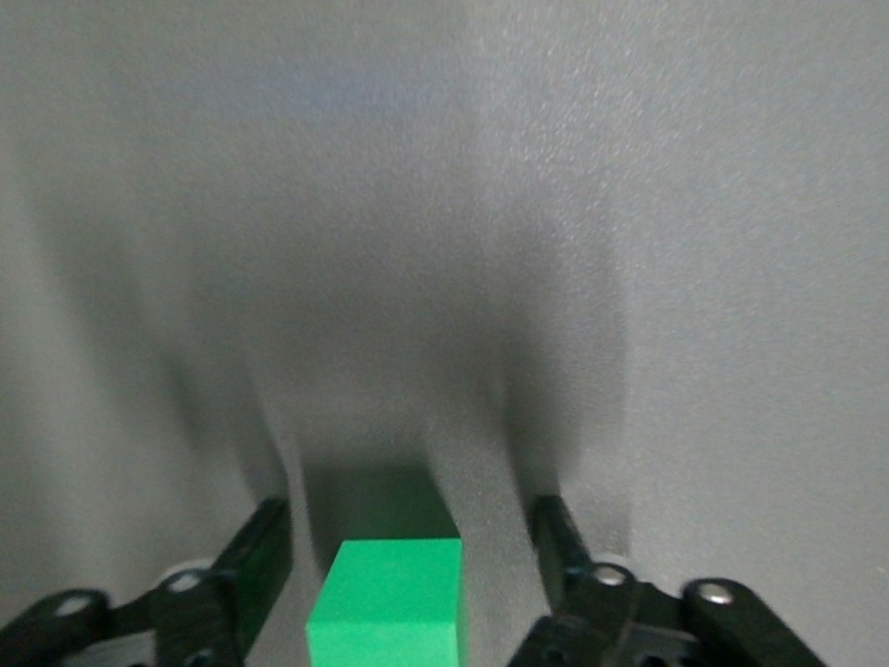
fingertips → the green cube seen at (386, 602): 3.8 cm
